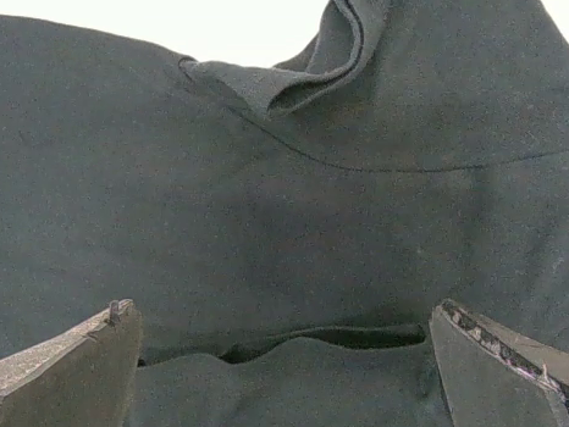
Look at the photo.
* **the surface at (56,370) distance to camera:** 9 centimeters.
* **the sleeve seen at (445,76) distance to camera:** 20 centimeters.
* **the surface at (443,398) distance to camera:** 22 centimeters.
